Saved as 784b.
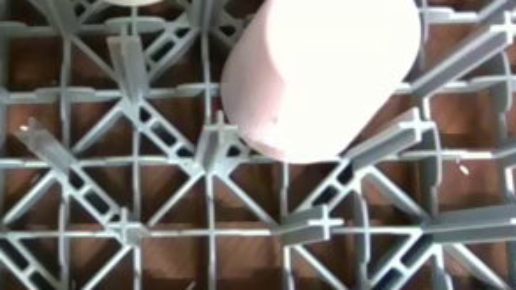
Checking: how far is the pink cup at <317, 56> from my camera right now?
I'd estimate 218 mm.
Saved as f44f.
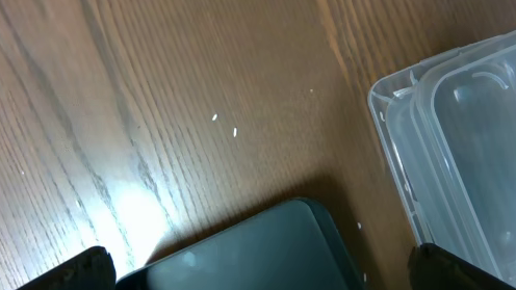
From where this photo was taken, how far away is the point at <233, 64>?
294 mm from the camera.
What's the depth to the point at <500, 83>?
The depth is 289 mm.
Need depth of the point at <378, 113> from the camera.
Depth: 294 mm.
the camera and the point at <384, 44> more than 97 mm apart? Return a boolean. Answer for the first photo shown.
true
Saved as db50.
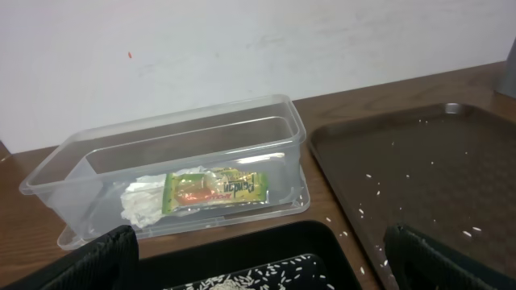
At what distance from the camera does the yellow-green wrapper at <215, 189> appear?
About 342 mm.
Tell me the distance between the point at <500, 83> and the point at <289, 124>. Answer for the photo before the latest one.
Around 186 mm, point to point.
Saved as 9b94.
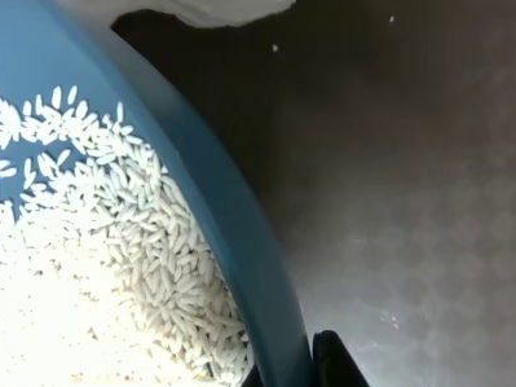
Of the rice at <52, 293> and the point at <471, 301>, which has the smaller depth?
The rice at <52, 293> is closer.
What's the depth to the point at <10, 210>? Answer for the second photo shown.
I'd estimate 296 mm.
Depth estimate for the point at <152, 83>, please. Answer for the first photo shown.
Estimated at 305 mm.
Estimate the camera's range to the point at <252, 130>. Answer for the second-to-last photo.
409 mm, roughly.
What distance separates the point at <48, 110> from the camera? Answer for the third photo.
Somewhere near 576 mm.
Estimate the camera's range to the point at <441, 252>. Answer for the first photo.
About 312 mm from the camera.
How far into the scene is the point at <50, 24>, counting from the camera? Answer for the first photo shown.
The depth is 284 mm.
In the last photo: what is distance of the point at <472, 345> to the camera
Estimated at 187 mm.
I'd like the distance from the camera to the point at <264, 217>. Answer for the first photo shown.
About 297 mm.
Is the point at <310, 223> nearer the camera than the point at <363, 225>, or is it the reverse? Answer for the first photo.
The point at <310, 223>, by the look of it.
